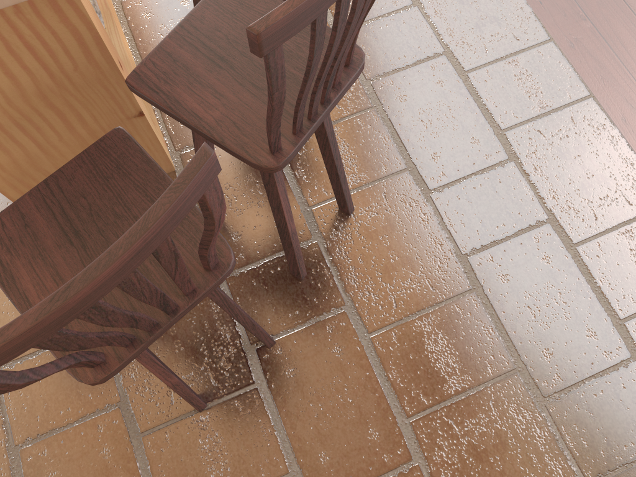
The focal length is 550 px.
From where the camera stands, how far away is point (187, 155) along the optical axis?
7.02ft

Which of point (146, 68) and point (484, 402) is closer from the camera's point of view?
point (146, 68)

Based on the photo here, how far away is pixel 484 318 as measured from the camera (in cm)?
191

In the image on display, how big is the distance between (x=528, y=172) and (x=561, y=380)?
2.52 feet

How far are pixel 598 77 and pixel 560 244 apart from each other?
764 mm

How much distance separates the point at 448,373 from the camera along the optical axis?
184cm

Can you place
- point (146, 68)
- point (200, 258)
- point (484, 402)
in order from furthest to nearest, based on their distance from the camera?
point (484, 402)
point (146, 68)
point (200, 258)

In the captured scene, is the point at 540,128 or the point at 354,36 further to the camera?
the point at 540,128

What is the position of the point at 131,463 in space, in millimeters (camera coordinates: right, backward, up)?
(-595, -1762, -718)

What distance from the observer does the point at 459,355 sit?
1.86 m

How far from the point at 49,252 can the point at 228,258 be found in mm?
360

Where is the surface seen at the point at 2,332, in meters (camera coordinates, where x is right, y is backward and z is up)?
(-0.33, -0.58, -0.10)

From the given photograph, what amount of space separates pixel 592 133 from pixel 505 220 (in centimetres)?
52

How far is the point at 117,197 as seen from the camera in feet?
3.75

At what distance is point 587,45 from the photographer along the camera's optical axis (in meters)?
2.29

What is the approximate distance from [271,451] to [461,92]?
1537 mm

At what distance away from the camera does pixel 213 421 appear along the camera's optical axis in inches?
71.0

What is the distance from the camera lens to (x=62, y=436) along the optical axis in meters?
1.79

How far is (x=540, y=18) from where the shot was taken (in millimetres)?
2341

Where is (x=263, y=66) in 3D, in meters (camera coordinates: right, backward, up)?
(-0.12, -1.25, 0.39)

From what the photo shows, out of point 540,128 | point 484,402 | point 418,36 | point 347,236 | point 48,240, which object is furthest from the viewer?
point 418,36

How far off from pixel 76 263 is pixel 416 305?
1.19 metres

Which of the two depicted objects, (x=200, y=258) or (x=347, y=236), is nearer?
(x=200, y=258)
